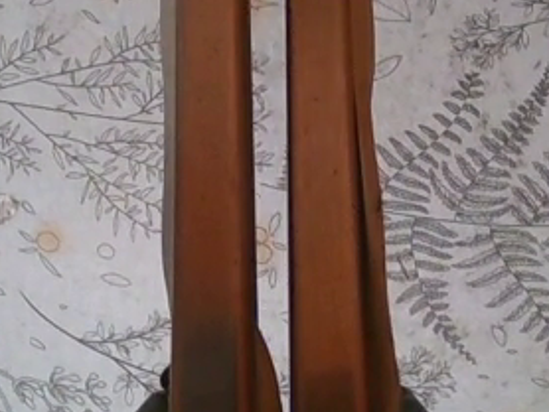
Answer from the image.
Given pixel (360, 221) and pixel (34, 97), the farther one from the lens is pixel (34, 97).
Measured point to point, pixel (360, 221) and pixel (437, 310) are 19.1 cm apart.
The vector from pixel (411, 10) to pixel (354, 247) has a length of 17.5 cm.
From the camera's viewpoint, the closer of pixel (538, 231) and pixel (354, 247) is pixel (354, 247).
